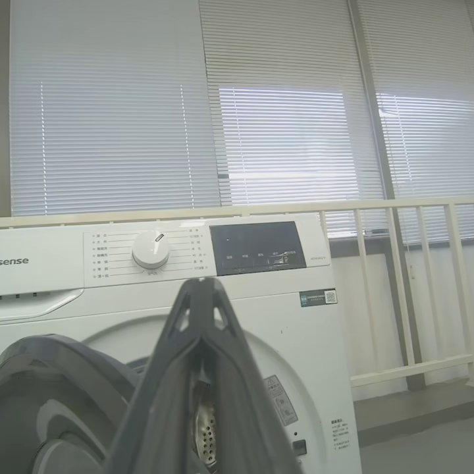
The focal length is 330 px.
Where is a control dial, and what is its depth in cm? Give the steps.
Position in the image: (151, 251)
Endpoints: (150, 230), (150, 269)
Apparent span = 269 - 230 = 39 px
Real span ~ 5.7 cm
Distance = focal length * real span / apparent span = 330 * 5.7 / 39 = 48.2 cm
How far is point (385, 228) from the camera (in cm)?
142.4
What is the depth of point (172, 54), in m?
1.405
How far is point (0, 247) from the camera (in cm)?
43.7
